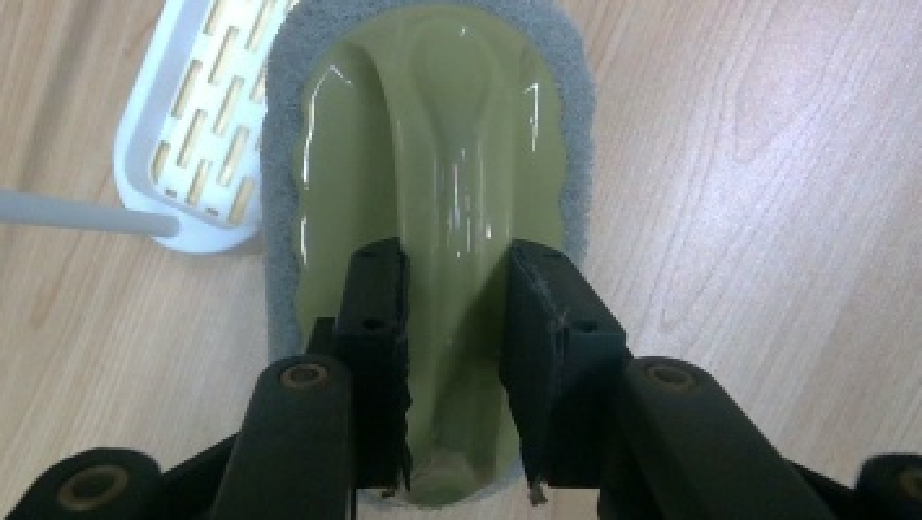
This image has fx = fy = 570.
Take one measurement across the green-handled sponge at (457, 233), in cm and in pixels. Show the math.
True size ~ 7.4 cm
Edges: (267, 224), (583, 239)
Size in the image = sqrt((583 - 267)**2 + (239 - 224)**2) = 316 px
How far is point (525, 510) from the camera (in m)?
0.198
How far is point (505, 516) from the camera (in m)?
0.199
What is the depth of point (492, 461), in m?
0.112
